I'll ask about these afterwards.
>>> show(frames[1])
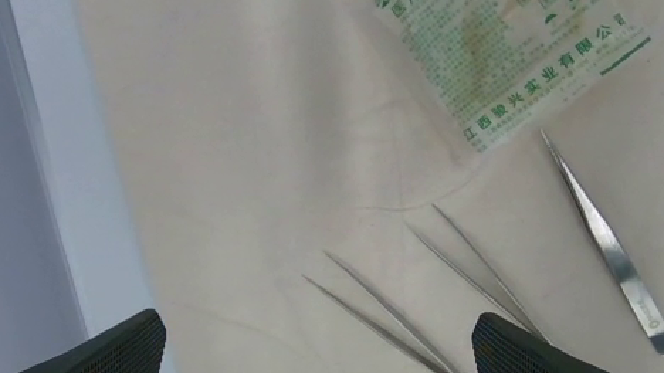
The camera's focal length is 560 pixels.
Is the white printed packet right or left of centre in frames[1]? Right
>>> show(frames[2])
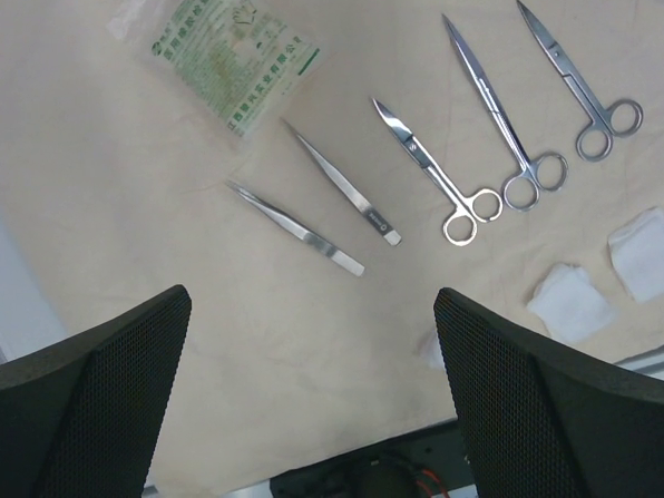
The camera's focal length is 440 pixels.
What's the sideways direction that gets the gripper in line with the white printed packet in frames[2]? Left
